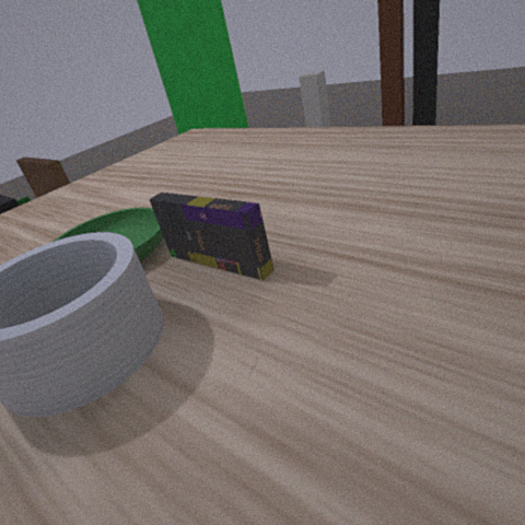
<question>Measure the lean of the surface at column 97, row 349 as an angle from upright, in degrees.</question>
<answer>0</answer>
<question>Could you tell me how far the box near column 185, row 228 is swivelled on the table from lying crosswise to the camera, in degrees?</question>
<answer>36</answer>
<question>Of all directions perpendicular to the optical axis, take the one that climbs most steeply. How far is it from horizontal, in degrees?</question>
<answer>58</answer>
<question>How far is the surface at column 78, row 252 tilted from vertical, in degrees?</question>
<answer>0</answer>
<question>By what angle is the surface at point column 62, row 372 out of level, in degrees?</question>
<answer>90</answer>
